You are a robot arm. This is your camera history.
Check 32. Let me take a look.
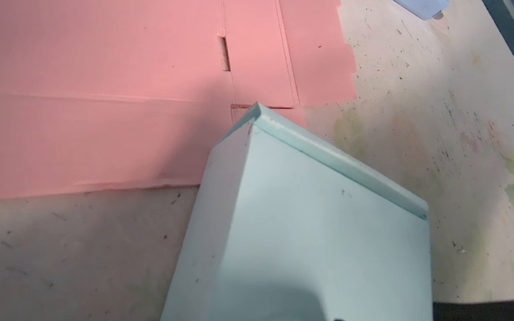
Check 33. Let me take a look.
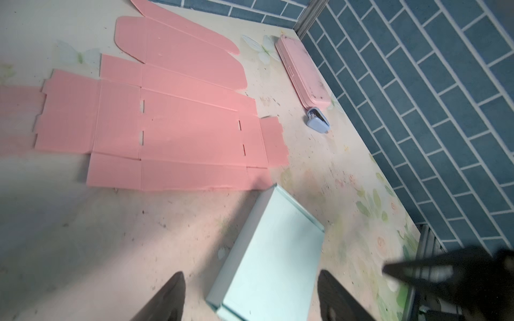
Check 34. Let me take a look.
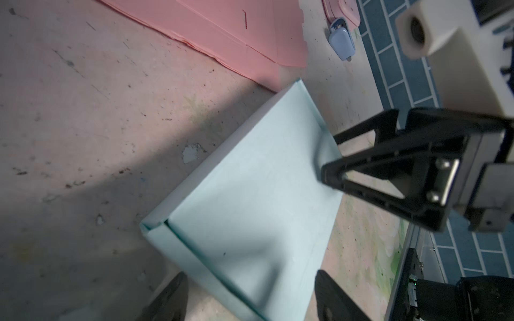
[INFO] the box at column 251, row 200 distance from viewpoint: 4 inches
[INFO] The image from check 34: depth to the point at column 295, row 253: 5 inches
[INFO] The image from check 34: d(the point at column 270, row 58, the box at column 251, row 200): 7 inches
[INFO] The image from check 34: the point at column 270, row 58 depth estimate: 8 inches
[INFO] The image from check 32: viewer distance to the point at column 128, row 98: 5 inches
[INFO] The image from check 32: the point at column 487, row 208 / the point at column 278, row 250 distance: 10 inches
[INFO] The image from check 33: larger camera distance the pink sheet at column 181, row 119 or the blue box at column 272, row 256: the pink sheet
